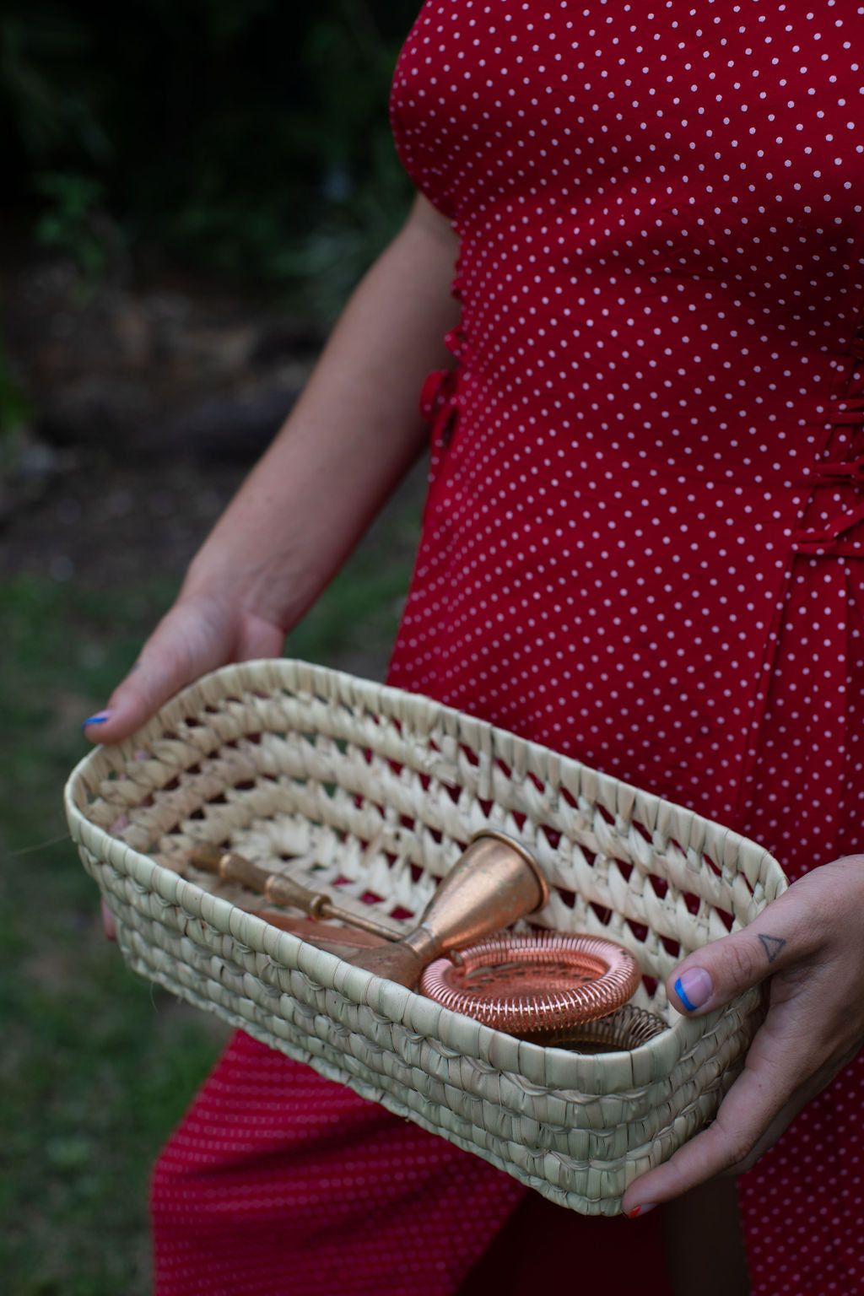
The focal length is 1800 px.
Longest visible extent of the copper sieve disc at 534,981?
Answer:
94 mm
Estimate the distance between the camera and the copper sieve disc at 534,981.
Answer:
773 mm
